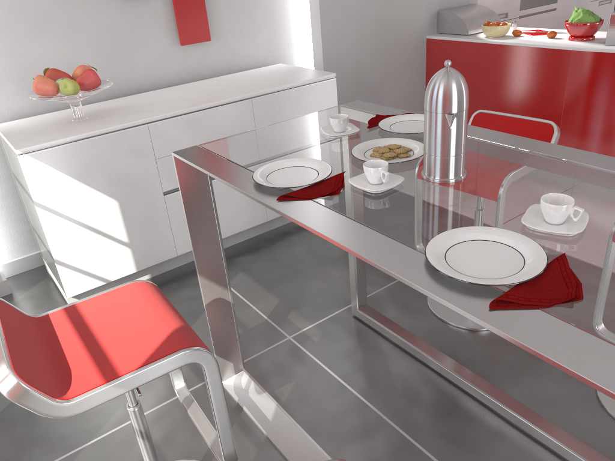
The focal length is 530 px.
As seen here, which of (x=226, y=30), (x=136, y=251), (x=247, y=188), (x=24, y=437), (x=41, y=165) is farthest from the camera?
(x=226, y=30)

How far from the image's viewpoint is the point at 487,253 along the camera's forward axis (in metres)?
1.01

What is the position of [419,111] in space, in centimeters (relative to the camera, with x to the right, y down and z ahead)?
(94, -99, 445)

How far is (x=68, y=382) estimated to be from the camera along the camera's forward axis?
3.85 ft

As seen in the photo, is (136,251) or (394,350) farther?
(136,251)

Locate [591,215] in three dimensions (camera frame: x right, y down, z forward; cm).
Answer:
(59, -3, 111)

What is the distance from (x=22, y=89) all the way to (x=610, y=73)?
133 inches

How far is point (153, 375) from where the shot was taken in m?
1.21

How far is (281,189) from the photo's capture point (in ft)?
4.50

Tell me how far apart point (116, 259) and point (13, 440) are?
39.6 inches

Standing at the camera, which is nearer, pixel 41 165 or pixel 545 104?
pixel 41 165

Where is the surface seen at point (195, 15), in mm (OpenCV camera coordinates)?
(-678, -1299, 3223)

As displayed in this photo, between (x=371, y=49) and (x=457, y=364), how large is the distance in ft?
8.48

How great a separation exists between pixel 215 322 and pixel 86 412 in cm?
64

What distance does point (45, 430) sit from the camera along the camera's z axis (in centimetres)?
204

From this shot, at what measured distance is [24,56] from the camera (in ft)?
9.24

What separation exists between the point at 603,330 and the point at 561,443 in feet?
3.80

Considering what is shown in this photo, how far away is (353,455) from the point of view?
182 cm

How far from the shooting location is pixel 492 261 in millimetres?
982

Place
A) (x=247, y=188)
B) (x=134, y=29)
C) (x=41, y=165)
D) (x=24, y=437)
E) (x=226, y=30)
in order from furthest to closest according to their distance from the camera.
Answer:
1. (x=226, y=30)
2. (x=134, y=29)
3. (x=41, y=165)
4. (x=24, y=437)
5. (x=247, y=188)

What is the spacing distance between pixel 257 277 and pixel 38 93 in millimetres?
1413

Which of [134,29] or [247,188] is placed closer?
[247,188]

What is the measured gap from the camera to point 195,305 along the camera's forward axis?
8.86 feet
